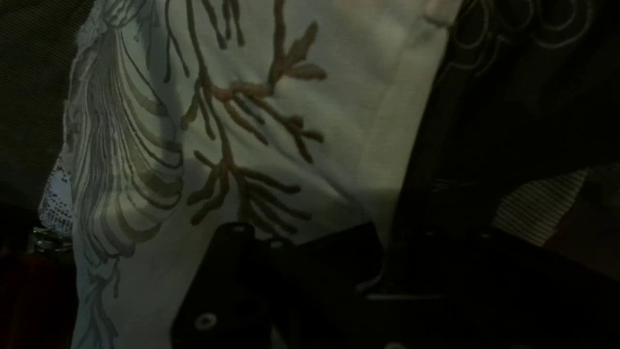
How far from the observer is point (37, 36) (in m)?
0.573

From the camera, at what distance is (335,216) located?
135mm

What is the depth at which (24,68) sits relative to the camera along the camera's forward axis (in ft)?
1.939

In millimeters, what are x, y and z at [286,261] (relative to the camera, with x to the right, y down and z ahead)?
(-8, 26, 109)

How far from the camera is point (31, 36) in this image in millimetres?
571

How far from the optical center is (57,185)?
1.797 ft

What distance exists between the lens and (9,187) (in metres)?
0.680

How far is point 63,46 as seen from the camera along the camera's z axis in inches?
23.11

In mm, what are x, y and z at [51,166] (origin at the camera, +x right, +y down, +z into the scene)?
(-495, -20, 675)

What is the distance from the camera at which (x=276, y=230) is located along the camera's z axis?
0.483ft

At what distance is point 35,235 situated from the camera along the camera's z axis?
0.695m
